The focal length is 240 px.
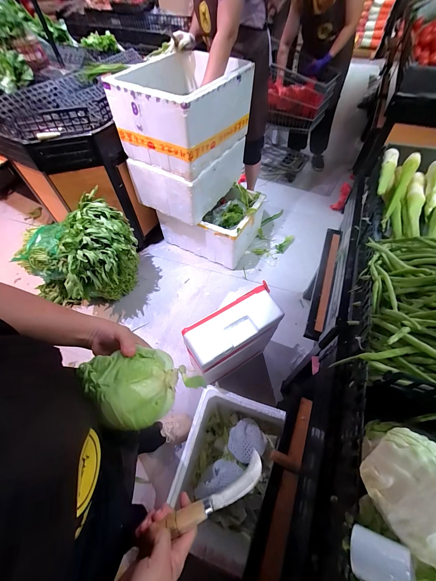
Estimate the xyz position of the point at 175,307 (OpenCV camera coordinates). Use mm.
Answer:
(-262, 105, 1449)

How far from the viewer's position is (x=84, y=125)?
1004mm

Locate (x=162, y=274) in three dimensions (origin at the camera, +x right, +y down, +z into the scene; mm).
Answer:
(-362, -108, 1554)

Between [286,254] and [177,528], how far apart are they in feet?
5.060

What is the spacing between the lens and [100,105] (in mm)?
1090

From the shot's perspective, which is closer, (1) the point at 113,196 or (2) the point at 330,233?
(2) the point at 330,233

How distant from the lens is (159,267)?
158.7 centimetres

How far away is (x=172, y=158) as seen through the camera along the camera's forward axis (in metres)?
1.090

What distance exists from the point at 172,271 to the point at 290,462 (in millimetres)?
1235

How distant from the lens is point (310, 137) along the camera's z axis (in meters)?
2.118

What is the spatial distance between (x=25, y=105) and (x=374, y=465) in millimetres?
1756

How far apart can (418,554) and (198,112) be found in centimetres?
133.0

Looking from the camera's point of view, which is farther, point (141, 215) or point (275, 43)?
point (275, 43)

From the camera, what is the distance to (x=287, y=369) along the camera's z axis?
120.8cm

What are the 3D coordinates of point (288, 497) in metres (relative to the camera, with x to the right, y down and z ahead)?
(0.154, 0.454, 0.520)

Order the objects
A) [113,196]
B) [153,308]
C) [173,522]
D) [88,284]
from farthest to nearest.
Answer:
[153,308], [113,196], [88,284], [173,522]

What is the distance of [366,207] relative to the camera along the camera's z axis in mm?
733

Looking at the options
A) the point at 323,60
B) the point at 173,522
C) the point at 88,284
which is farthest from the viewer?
the point at 323,60

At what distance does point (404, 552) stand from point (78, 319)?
49.2cm

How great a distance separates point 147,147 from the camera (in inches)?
43.40

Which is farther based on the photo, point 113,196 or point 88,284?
point 113,196

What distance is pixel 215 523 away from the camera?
2.827 feet

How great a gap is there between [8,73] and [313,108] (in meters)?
1.726
